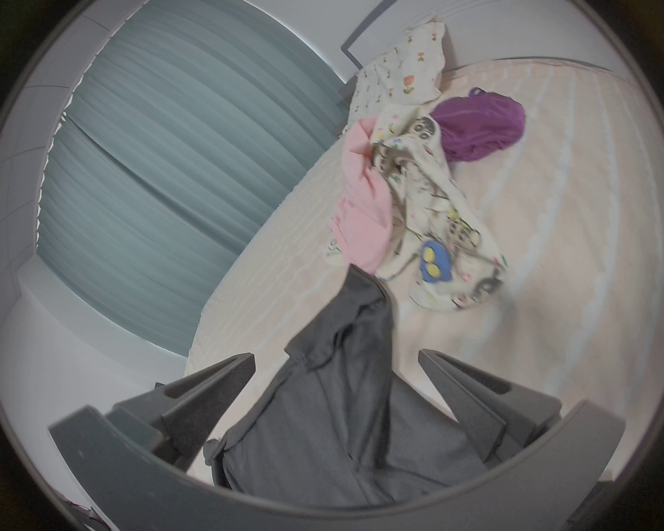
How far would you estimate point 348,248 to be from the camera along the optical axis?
24.4 centimetres

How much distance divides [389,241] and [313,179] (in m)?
0.716

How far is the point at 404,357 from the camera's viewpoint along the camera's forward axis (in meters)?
0.152

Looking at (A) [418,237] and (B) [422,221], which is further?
(A) [418,237]

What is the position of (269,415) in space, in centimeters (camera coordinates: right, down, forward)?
(-9.3, 22.6, 21.5)

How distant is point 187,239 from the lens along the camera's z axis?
1.220 meters

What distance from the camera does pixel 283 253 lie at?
517 mm

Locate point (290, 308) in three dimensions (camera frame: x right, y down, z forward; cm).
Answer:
(-7.9, 8.3, 33.4)

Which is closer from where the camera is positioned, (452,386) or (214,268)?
(452,386)

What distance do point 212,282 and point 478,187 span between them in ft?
6.045

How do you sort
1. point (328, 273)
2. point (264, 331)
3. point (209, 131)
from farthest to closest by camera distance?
1. point (209, 131)
2. point (264, 331)
3. point (328, 273)

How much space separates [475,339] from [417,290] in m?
0.069

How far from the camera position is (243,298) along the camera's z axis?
1.896 feet

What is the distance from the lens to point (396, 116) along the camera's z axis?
0.565ft

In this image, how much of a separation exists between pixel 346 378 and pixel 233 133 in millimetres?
1521

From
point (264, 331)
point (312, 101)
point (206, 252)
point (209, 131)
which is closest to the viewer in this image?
point (264, 331)

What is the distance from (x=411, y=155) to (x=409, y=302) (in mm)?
154

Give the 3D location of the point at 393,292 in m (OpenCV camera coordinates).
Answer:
(0.071, 0.031, 0.200)

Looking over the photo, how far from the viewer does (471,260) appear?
0.130 m

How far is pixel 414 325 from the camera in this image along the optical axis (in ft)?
0.531

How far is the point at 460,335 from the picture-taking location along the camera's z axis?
0.128 m

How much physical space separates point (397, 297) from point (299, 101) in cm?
155.0

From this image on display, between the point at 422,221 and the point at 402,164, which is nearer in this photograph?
the point at 422,221
